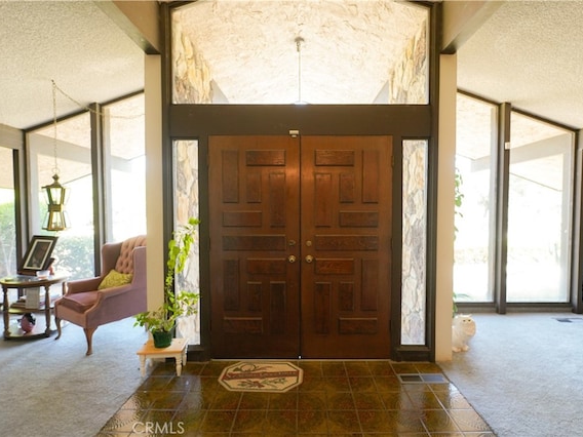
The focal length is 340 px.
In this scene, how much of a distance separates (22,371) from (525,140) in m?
6.10

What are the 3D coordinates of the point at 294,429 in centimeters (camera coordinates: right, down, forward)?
(2, 134, 215)

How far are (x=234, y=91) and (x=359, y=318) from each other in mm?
3001

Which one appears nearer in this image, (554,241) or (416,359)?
(416,359)

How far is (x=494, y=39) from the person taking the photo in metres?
3.05

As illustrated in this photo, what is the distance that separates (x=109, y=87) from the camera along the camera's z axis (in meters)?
4.15

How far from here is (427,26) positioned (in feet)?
9.67

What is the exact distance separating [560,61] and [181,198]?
385 cm

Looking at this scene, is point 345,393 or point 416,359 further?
point 416,359

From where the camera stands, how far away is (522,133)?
4.40 m

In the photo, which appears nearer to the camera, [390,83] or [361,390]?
[361,390]

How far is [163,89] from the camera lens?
2.99m

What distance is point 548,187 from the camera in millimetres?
4488

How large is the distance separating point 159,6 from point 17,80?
6.00 feet

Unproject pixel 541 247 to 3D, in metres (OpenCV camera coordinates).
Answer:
(3.42, 0.40, 4.51)

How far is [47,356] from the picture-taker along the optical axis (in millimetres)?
3288

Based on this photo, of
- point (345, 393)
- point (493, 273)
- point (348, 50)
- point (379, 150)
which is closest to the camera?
point (345, 393)

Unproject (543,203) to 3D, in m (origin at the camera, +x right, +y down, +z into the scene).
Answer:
(3.43, -0.20, 4.49)

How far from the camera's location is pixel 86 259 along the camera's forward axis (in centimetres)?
482

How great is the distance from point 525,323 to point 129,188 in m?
5.40

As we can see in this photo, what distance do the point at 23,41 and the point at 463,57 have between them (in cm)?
413

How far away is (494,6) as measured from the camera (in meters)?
2.18

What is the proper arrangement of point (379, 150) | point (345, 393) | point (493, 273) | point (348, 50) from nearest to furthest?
point (345, 393) → point (379, 150) → point (348, 50) → point (493, 273)
